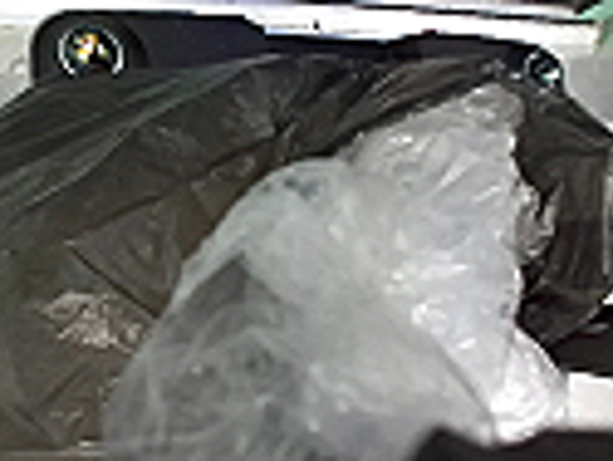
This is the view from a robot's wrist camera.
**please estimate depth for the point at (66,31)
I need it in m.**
About 0.390 m

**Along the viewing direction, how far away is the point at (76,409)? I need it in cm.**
About 13.3 cm

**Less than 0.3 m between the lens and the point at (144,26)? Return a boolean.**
False

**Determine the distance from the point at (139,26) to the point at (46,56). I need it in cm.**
About 8.7 cm

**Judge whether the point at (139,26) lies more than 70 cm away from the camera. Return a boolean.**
False

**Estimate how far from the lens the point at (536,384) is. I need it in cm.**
About 14.9 cm

